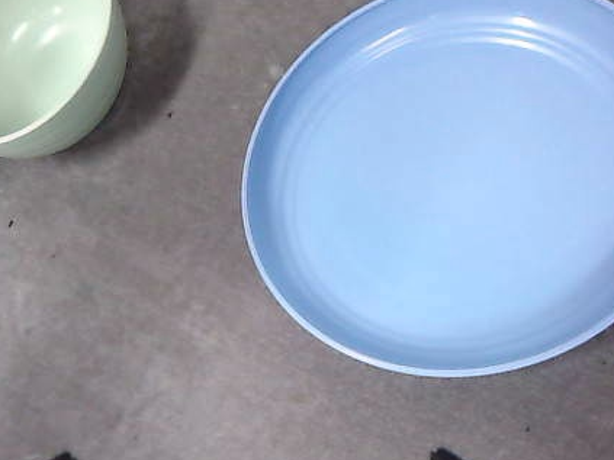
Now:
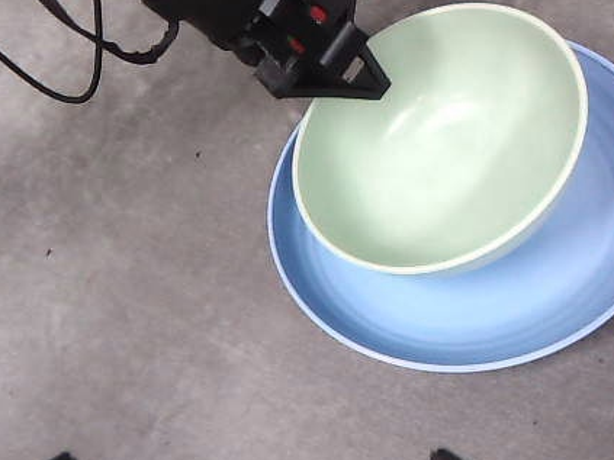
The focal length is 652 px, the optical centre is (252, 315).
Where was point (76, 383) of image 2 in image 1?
[41, 370]
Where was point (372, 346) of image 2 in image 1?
[351, 343]
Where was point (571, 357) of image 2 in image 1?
[571, 357]
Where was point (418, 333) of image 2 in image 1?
[404, 326]
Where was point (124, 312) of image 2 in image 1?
[90, 293]
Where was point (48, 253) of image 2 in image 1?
[10, 224]
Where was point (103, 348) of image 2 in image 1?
[69, 332]
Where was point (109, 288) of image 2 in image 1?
[75, 265]
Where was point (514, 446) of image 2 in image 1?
[504, 454]
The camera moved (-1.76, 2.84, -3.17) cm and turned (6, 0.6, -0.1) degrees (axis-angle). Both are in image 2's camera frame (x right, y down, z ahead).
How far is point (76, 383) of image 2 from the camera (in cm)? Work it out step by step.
In image 1: (41, 370)
Lens distortion: small
With the camera's turn undone = (41, 370) rotated by (-6, -0.6, 0.1) degrees = (30, 440)
Shift in y = 440 - 383 = 57 px
Pixels from centre = 440 - 315 = 125 px
Depth = (focal length · move down - pixels from centre · move ahead) / shift = (652 · 2.84 - 125 · (-3.17)) / 57 = (1851.68 - (-396.25)) / 57 = 2247.93 / 57 = 39.4 cm
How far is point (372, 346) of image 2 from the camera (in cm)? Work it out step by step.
In image 1: (351, 343)
Lens distortion: small
With the camera's turn undone = (351, 343) rotated by (-6, -0.6, 0.1) degrees = (345, 412)
Shift in y = 412 - 346 = 66 px
Pixels from centre = 412 - 315 = 97 px
Depth = (focal length · move down - pixels from centre · move ahead) / shift = (652 · 2.84 - 97 · (-3.17)) / 66 = (1851.68 - (-307.49)) / 66 = 2159.17 / 66 = 32.7 cm
